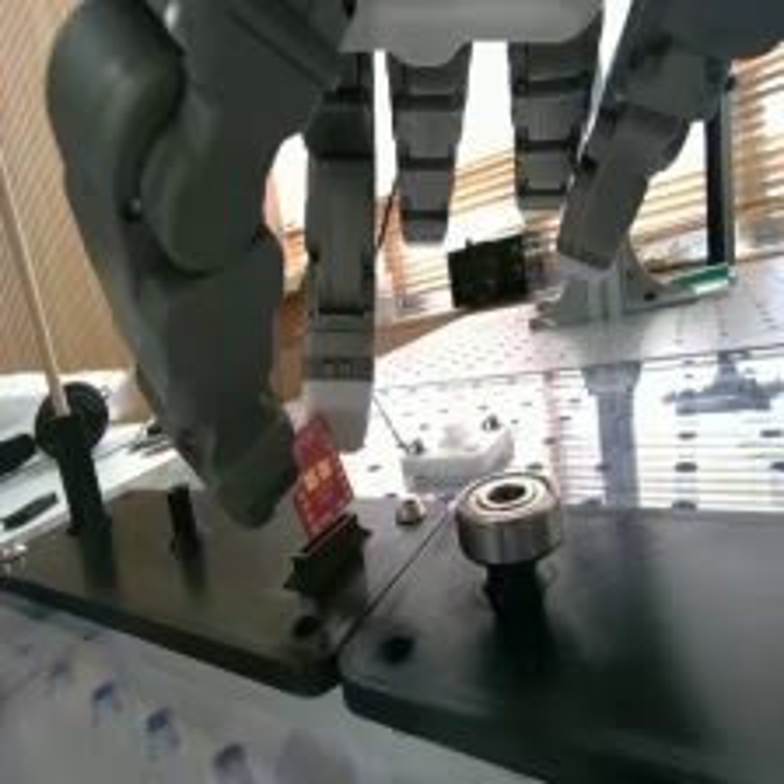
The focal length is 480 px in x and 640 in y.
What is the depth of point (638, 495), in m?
0.146
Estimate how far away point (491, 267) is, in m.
2.475
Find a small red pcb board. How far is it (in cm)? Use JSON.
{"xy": [323, 509], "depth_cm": 13.6}
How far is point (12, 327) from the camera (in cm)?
205.9
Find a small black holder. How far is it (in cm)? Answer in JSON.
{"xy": [337, 554], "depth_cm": 13.7}
